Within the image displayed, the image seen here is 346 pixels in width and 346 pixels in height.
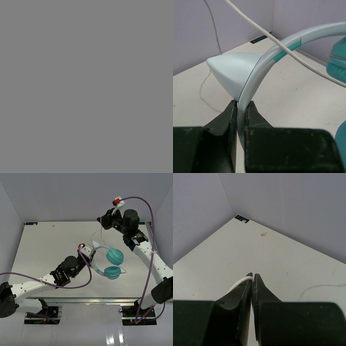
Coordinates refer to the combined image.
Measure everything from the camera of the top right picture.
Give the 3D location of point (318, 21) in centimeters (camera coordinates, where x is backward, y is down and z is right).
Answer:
(-63.3, -28.4, 25.3)

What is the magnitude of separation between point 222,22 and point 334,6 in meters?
0.460

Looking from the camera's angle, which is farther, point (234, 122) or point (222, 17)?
point (222, 17)

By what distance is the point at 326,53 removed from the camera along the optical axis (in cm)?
67.5

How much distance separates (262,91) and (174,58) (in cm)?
40.3

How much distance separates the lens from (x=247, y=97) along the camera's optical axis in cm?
12.1

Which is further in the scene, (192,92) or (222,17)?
(222,17)

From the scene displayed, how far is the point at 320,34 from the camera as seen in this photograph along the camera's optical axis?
0.354 feet

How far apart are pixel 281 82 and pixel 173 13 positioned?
47.7 centimetres

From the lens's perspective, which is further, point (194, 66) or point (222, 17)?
point (194, 66)

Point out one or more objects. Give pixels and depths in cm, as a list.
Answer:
- pale headband (280, 48): 10.9 cm
- pale pointed fin (231, 68): 12.5 cm

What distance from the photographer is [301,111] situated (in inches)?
18.93

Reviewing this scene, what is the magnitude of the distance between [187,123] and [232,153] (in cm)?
43.6

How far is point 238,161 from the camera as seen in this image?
37.7cm

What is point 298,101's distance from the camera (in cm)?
50.9

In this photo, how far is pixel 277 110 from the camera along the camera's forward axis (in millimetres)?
485

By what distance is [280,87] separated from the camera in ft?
1.818

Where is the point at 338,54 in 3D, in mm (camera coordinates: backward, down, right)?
(-118, -26, 63)
